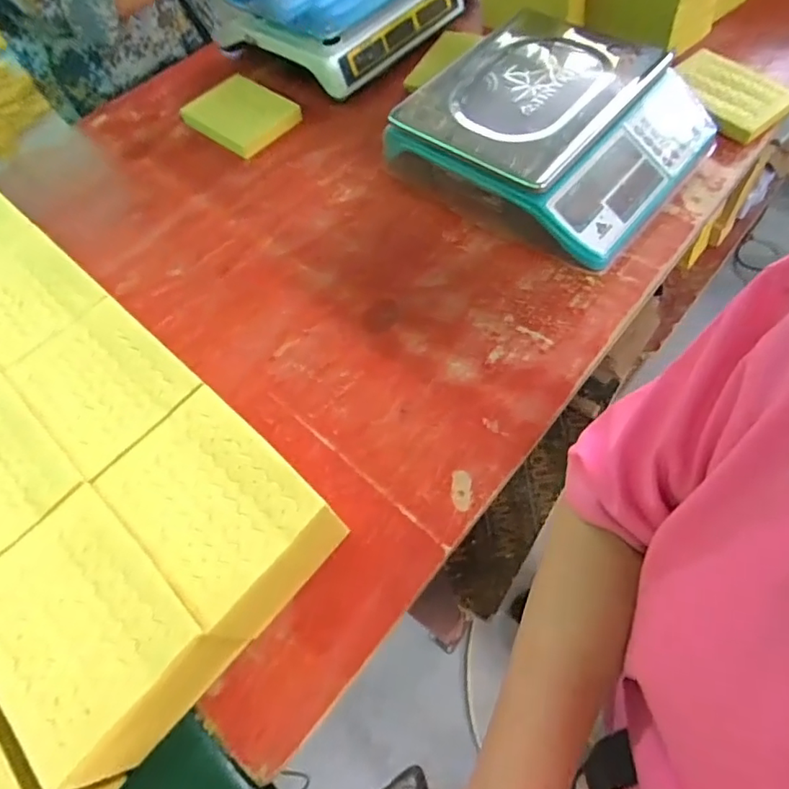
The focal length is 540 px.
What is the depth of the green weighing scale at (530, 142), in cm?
68.5
